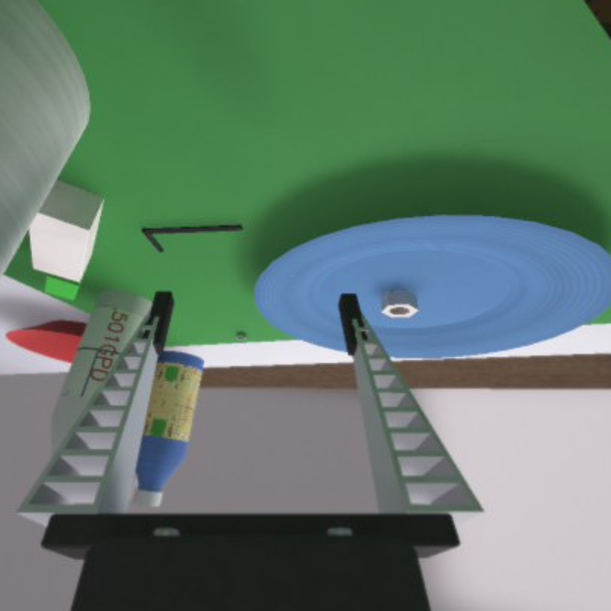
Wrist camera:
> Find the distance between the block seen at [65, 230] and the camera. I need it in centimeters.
approximately 15.6cm
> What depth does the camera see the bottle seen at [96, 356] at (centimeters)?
approximately 24.9cm
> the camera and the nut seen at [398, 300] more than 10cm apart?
yes
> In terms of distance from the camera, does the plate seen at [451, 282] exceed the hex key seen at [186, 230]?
yes
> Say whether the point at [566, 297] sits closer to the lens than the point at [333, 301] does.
yes
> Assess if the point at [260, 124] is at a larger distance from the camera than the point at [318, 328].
no
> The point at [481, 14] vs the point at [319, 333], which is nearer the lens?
the point at [481, 14]
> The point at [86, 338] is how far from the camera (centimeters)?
approximately 25.6cm
